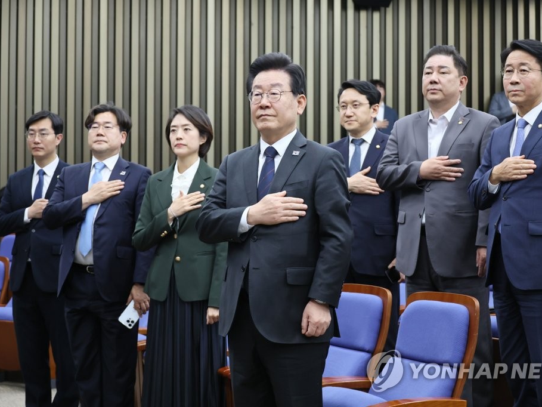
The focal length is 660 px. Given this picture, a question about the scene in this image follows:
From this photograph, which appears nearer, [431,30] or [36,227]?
[36,227]

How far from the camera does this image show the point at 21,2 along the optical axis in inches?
252

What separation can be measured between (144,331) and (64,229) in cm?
80

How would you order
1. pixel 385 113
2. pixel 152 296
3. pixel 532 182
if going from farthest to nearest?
pixel 385 113
pixel 152 296
pixel 532 182

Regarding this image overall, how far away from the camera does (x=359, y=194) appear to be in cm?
340

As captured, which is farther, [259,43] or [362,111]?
[259,43]

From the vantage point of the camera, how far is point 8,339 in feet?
14.5

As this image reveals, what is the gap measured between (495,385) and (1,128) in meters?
5.17

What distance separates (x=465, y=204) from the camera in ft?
9.40

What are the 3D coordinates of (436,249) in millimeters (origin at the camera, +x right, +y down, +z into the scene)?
(718, 200, 2832)

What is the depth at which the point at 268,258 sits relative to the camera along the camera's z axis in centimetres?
201

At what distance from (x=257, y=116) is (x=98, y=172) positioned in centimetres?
160

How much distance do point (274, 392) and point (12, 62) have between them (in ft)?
17.7

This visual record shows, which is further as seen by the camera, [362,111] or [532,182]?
[362,111]

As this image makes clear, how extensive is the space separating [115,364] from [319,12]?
4.60 m

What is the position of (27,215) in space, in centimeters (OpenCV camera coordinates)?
(-135, 6, 369)

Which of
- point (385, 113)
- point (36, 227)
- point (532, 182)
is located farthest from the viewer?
point (385, 113)

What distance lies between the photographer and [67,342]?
11.8ft

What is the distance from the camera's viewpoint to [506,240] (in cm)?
250

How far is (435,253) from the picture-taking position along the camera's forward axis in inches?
112

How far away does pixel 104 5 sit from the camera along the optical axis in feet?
21.1

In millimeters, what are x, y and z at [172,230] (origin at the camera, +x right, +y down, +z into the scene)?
(-455, 123, 3052)

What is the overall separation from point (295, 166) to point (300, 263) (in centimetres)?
31
